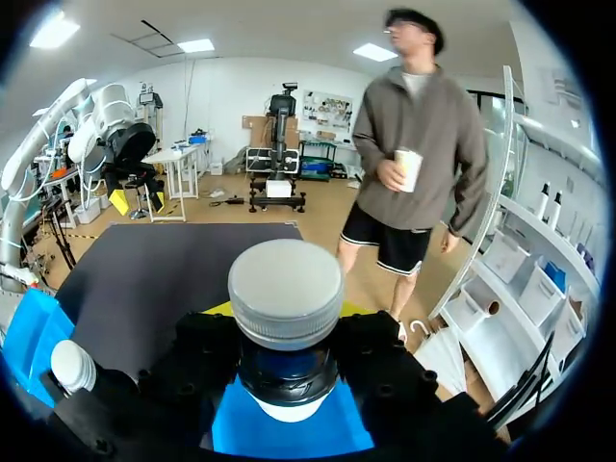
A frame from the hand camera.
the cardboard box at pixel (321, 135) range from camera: 401 cm
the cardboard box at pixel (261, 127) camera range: 343 cm
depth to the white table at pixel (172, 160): 166 cm
